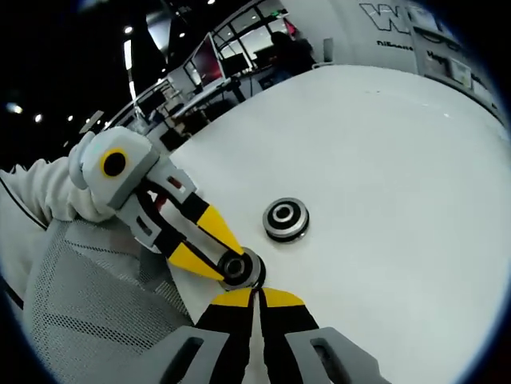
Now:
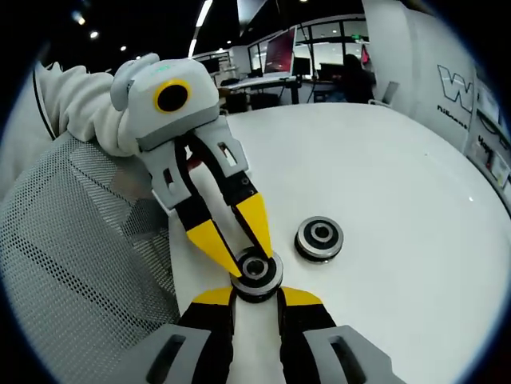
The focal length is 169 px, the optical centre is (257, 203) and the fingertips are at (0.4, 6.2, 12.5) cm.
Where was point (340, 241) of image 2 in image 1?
[304, 213]
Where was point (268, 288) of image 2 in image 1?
[250, 280]
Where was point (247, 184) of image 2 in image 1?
[199, 202]
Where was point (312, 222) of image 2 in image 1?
[273, 207]
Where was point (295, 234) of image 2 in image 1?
[264, 223]
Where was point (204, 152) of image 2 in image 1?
[161, 190]
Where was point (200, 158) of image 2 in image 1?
[163, 196]
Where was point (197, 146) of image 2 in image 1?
[155, 188]
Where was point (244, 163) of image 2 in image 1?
[192, 185]
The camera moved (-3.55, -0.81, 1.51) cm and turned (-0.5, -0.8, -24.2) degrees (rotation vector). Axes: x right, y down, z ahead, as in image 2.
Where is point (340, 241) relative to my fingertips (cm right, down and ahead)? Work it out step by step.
In image 1: (304, 213)
Lens distortion: too large to triangulate
Estimated depth: about 13.1 cm
Right of the camera: about 7.2 cm
Down from the camera: about 3.2 cm
From the fingertips = (right, down, depth) - fingertips = (7.2, 3.2, 13.1) - (0.4, 6.2, 12.5) = (6.8, -3.0, 0.6) cm
Would closing now pinch that exact spot? no
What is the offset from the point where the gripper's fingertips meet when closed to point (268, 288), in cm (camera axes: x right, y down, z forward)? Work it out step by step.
In image 1: (250, 280)
Lens distortion: small
Corrected for the turn = (250, 280) rotated by (0.5, 0.8, 24.2) degrees = (222, 269)
Disparity in x = 222 - 268 = -46 px
Pixels from centre = 222 - 257 = -35 px
Depth = (focal length * move right - pixels from centre * move ahead) / disparity = (169 * (-3.55) - (-35) * 1.51) / (-46) = (-599.95 - (-52.85)) / (-46) = -547.1 / (-46) = 11.9 cm
Right of the camera: about 0.8 cm
Down from the camera: about 6.5 cm
From the fingertips = (right, down, depth) - fingertips = (0.8, 6.5, 11.9) - (0.4, 6.2, 12.5) = (0.4, 0.3, -0.6) cm
Would closing now pinch that exact spot? yes
